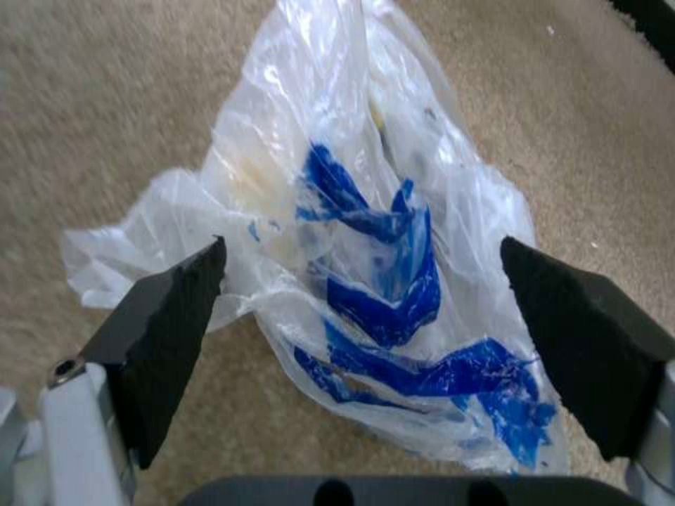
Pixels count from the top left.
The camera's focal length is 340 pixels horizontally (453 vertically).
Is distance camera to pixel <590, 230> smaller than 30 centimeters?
Yes.

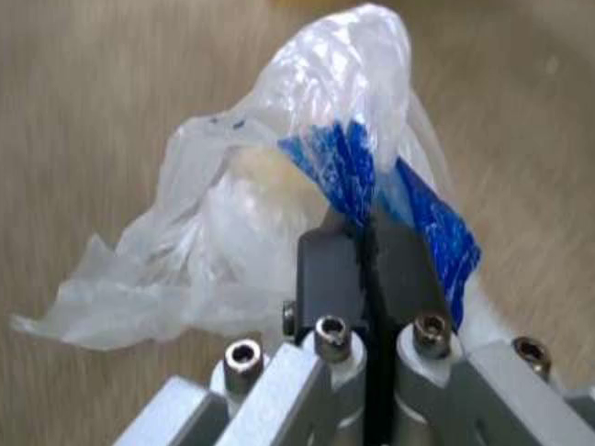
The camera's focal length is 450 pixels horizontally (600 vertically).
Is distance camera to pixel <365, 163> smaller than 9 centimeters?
No.

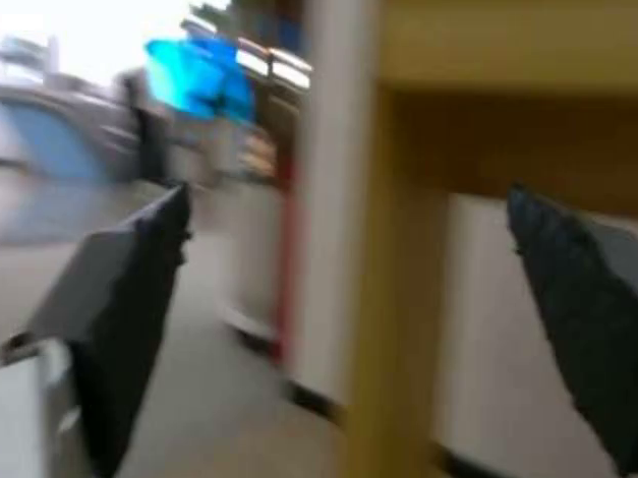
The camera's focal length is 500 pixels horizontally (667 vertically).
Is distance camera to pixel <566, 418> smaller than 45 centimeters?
No.

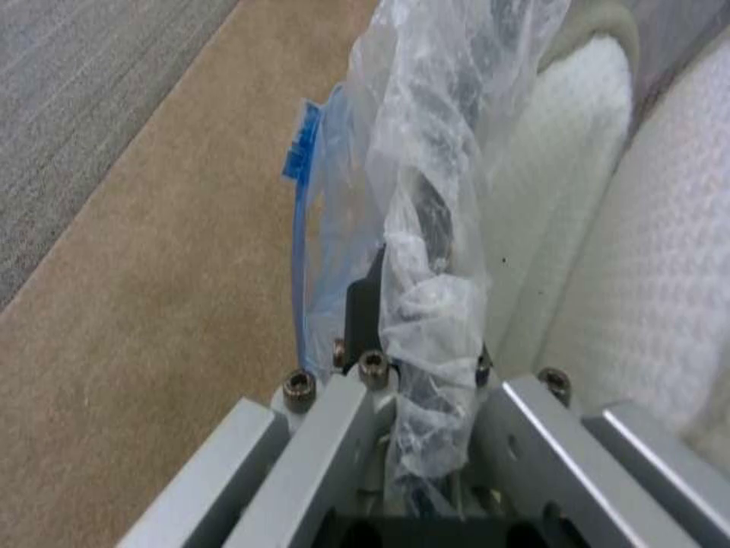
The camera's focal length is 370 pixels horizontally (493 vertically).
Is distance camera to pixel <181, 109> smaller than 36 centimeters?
No.

